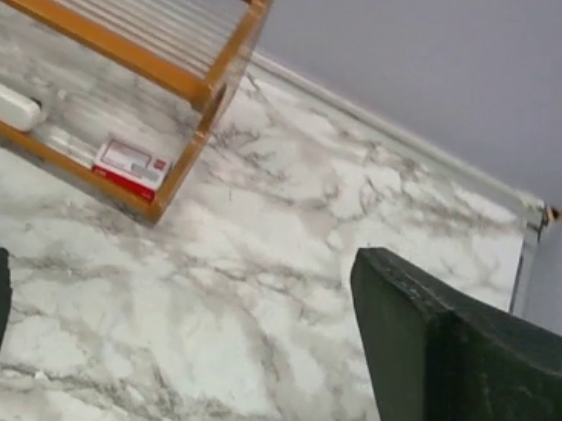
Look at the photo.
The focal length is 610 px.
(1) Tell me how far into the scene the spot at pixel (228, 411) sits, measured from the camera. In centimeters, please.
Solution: About 52 centimeters
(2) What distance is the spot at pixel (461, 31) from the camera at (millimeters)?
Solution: About 601 millimeters
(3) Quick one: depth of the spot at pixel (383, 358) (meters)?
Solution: About 0.13 meters
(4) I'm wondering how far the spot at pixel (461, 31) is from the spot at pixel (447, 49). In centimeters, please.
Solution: About 3 centimeters
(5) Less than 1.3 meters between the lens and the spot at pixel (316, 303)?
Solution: Yep
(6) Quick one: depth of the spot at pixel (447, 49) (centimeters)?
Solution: About 62 centimeters
